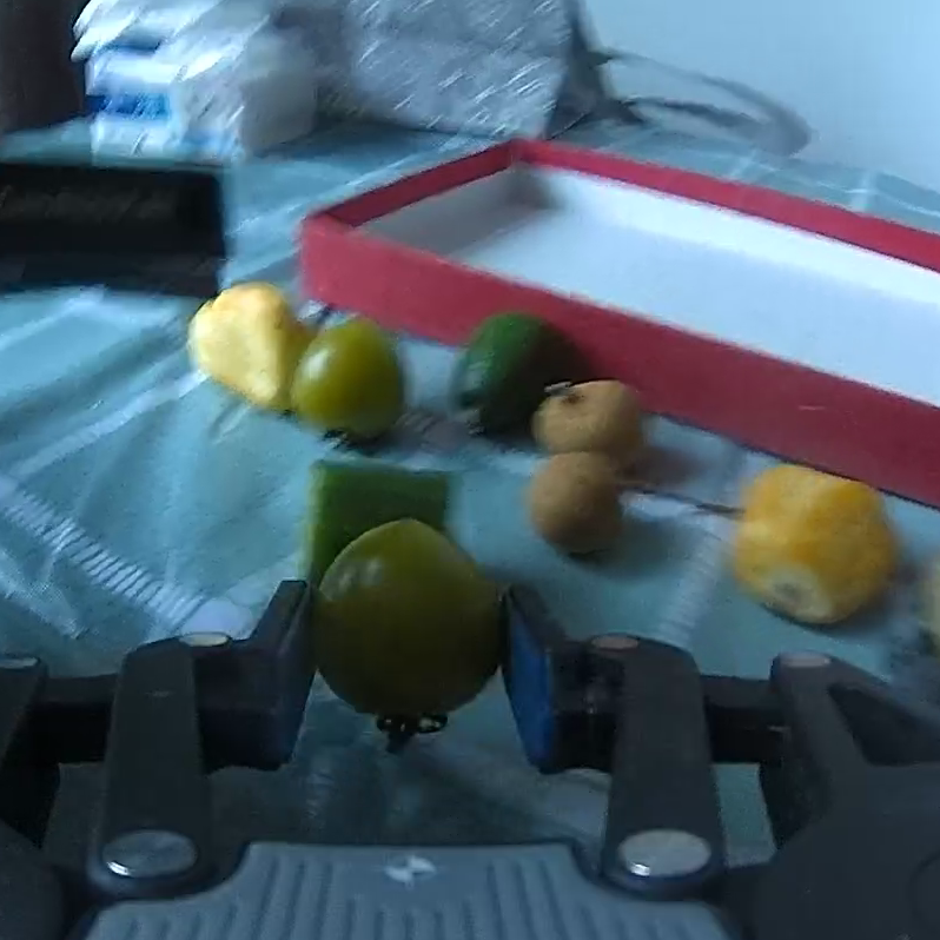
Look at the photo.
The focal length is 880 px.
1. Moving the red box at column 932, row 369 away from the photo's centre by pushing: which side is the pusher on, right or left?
Left.
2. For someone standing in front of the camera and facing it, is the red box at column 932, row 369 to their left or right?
Left.
